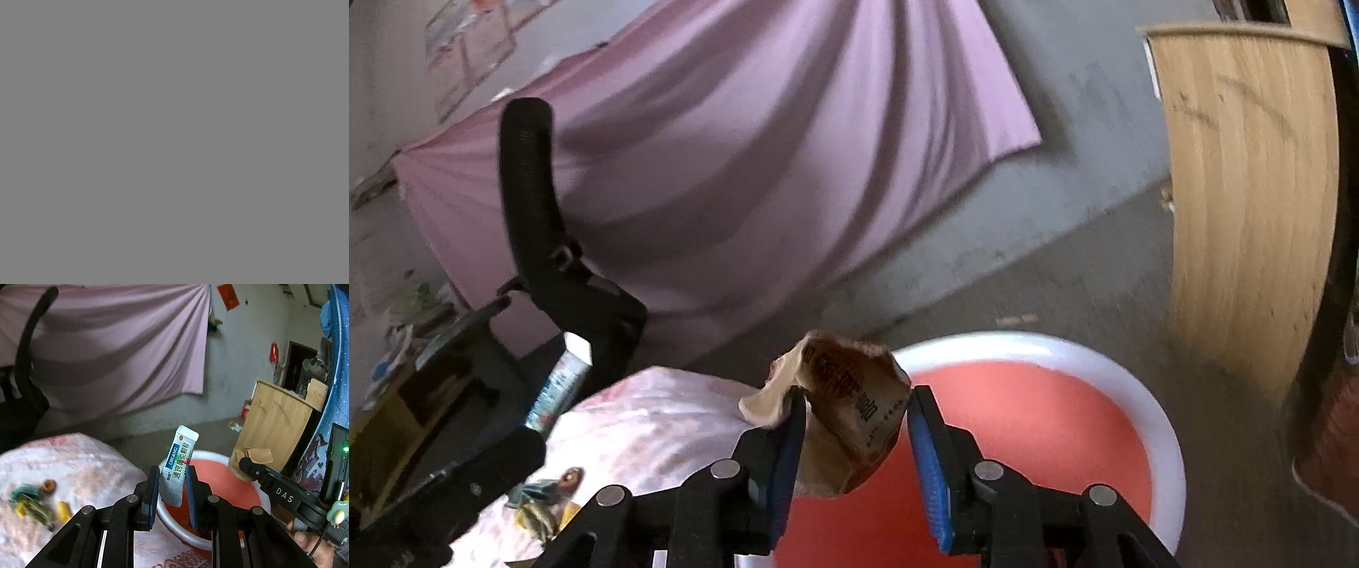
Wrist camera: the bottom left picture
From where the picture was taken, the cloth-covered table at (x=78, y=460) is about 22.8 cm away.
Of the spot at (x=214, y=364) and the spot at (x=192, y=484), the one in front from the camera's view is the spot at (x=192, y=484).
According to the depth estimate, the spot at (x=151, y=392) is 112.9 cm from the camera.
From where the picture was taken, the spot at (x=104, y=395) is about 91.8 cm away.
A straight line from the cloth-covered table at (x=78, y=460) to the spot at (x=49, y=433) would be 84.2 cm long.
